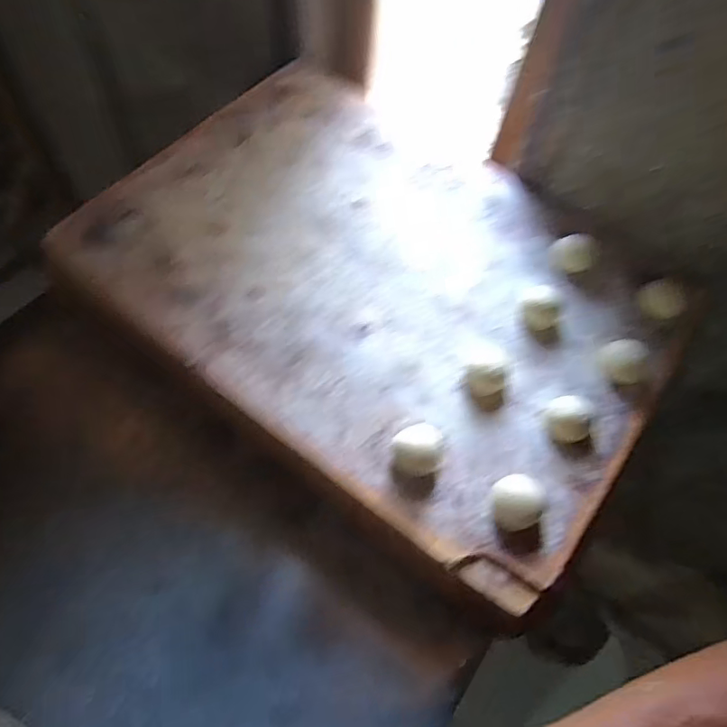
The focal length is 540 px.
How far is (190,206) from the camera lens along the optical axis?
62.5cm

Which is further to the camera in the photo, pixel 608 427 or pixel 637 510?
pixel 637 510

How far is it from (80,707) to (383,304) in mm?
452

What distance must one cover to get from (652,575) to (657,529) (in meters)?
0.124

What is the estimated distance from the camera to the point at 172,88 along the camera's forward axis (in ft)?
3.599

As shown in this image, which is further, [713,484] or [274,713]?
[713,484]

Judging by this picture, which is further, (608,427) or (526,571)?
(608,427)

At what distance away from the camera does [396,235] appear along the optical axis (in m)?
0.625

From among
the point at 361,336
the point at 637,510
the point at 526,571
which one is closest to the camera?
the point at 526,571

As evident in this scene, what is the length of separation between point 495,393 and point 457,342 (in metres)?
0.065

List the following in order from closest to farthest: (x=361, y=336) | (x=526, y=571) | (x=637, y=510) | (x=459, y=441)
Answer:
(x=526, y=571) < (x=459, y=441) < (x=361, y=336) < (x=637, y=510)

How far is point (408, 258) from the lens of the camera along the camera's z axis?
607mm

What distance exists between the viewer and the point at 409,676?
491 mm

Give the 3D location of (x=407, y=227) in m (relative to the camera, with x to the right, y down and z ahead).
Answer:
(0.051, -0.159, 0.632)

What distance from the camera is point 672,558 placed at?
106.2cm

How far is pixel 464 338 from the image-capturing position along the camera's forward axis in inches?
21.74

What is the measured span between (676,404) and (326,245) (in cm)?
68.8

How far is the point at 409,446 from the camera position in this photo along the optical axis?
0.485 metres

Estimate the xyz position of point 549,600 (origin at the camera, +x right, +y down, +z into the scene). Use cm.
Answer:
(46.6, 59.2, 134.6)

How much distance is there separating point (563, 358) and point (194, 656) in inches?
17.72

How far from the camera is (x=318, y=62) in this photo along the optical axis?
0.778 metres

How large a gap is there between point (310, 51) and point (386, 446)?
59.1 cm

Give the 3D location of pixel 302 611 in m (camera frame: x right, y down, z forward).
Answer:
(-0.058, 0.235, 0.511)
